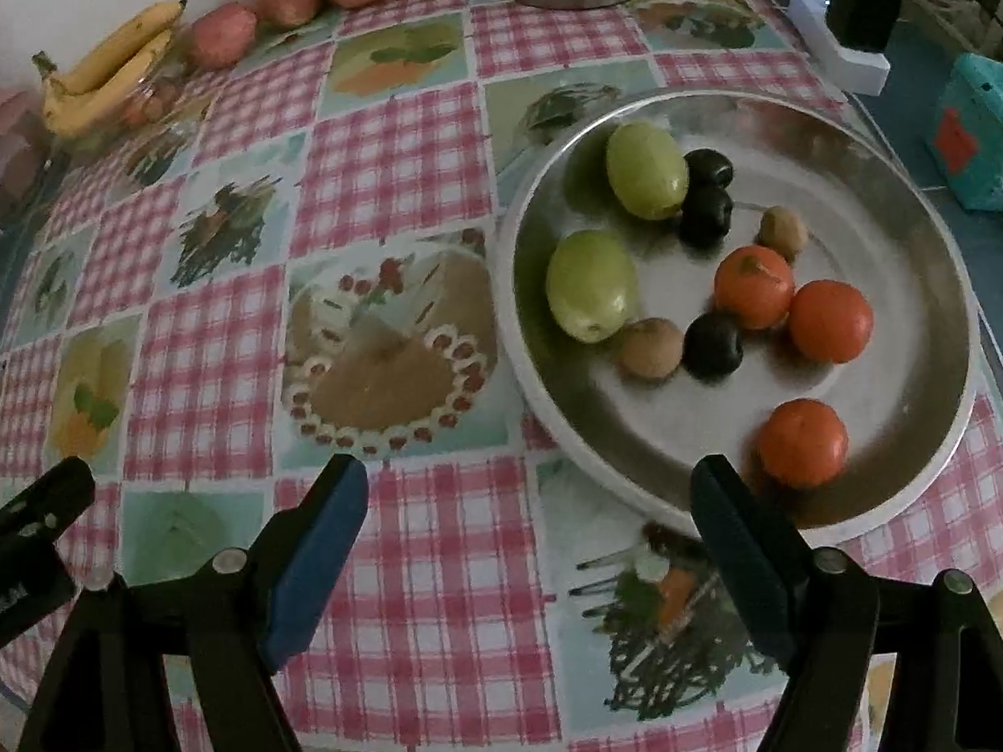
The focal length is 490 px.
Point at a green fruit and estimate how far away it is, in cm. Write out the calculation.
Position in the image: (592, 284)
Edge pixels: (549, 306), (633, 264)
Size in pixels = √((633 - 549)² + (306 - 264)²) = 94 px
Actual size ≈ 3.9 cm
Distance = focal length · actual size / size in pixels = 490 · 3.9 / 94 = 20.3 cm
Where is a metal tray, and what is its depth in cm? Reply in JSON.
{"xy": [904, 400], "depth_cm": 17.7}
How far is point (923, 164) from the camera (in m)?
0.24
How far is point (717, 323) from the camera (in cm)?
19.0
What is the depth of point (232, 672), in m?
0.05
